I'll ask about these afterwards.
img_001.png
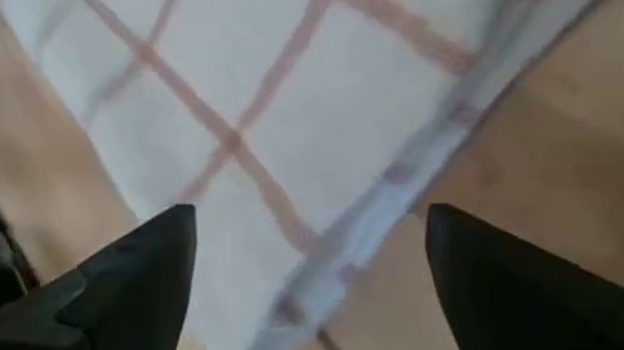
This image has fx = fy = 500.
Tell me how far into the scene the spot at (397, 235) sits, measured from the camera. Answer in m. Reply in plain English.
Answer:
The depth is 0.150 m.
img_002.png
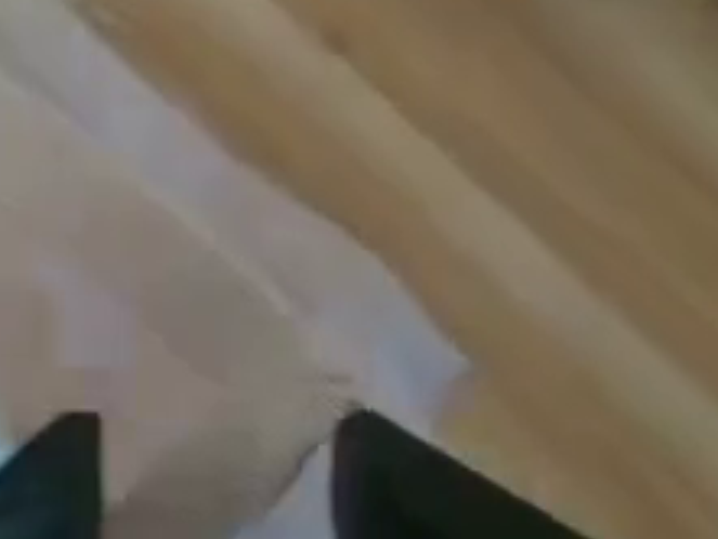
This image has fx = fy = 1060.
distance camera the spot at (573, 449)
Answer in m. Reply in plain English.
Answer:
0.165 m or so.
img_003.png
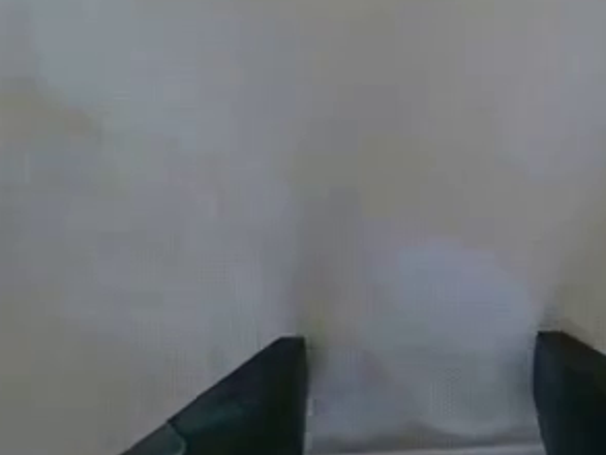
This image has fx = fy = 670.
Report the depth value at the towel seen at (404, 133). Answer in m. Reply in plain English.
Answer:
It's 0.107 m away.
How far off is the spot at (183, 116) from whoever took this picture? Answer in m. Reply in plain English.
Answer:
The depth is 0.111 m.
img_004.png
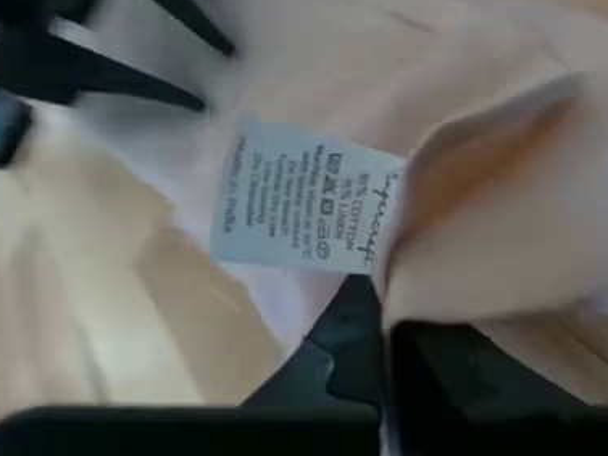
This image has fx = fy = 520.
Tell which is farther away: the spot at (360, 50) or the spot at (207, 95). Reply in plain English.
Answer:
It would be the spot at (207, 95).
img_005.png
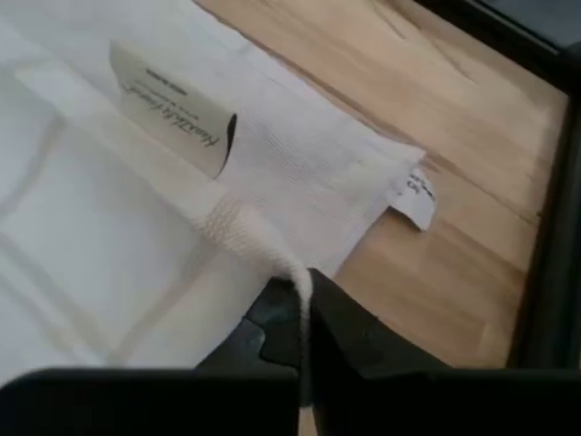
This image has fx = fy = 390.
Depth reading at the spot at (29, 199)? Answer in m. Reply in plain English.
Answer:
Somewhere near 0.167 m.
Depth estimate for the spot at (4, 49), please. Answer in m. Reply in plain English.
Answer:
Roughly 0.198 m.
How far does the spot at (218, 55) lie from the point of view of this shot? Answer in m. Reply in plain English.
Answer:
I'd estimate 0.246 m.
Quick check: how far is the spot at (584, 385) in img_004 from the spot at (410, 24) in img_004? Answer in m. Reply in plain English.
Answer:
Close to 0.126 m.
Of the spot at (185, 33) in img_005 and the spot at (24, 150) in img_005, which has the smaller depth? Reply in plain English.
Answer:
The nearer one is the spot at (24, 150) in img_005.
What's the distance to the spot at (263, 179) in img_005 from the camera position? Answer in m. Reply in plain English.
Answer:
Roughly 0.211 m.
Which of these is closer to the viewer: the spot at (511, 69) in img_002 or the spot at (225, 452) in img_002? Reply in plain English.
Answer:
Closer: the spot at (225, 452) in img_002
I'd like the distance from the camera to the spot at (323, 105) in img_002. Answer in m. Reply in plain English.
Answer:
0.169 m.
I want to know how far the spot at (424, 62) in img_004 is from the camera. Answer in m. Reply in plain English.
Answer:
Approximately 0.169 m.
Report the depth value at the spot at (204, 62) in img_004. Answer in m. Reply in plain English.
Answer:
0.253 m, roughly.
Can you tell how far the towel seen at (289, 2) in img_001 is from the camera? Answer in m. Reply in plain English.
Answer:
I'd estimate 0.160 m.
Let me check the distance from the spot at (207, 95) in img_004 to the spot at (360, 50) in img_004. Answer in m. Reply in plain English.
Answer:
Looks like 0.086 m.
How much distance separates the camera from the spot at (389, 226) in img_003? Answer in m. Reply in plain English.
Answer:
I'd say 0.108 m.
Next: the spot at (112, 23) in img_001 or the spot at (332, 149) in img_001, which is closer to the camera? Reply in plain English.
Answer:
The spot at (332, 149) in img_001 is closest.
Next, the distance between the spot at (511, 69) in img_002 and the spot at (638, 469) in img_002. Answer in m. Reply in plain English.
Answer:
It comes to 0.068 m.
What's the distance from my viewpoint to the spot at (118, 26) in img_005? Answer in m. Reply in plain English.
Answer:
About 0.231 m from the camera.
